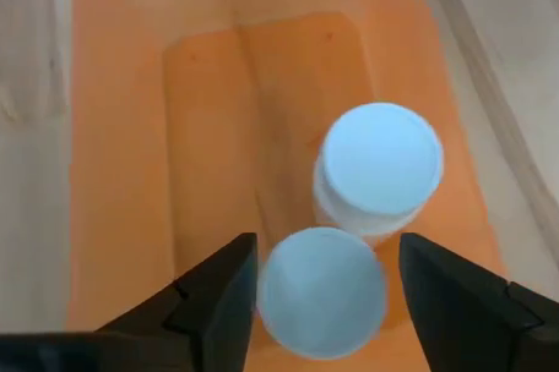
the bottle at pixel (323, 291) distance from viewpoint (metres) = 0.110
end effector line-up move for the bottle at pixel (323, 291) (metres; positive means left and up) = (0.004, -0.010)
